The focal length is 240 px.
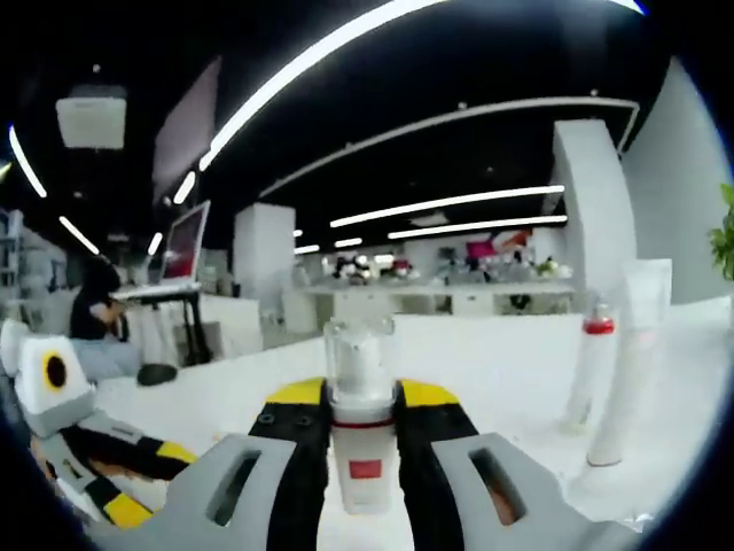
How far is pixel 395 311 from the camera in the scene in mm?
2864

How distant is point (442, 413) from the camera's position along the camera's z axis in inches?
2.93

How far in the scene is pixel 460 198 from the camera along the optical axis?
4375mm

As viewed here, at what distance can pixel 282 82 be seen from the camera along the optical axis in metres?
1.460

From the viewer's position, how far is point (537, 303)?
325.6 centimetres

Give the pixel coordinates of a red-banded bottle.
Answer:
[590, 367]

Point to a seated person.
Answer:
[99, 305]

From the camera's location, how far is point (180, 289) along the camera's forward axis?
19.90 inches

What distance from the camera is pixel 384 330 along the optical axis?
0.094 meters

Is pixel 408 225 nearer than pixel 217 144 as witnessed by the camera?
No

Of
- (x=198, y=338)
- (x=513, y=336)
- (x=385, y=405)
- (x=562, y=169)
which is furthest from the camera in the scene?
(x=562, y=169)

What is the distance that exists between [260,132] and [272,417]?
3.444 m

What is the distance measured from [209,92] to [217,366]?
724mm

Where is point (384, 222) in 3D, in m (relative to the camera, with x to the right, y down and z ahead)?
(0.437, -1.167, 5.317)

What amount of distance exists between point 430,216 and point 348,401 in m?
5.286

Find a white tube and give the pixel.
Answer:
(633,367)

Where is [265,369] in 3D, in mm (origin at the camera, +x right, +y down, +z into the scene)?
(-213, 202, 464)

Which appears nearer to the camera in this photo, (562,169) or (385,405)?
(385,405)

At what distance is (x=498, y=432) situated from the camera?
0.680 feet

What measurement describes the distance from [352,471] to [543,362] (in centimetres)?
46.4
